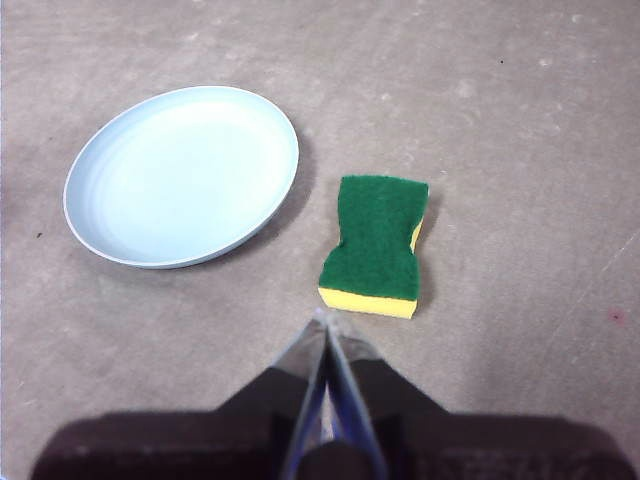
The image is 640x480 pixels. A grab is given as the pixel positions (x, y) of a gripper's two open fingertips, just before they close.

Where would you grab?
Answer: [[324, 244], [428, 256]]

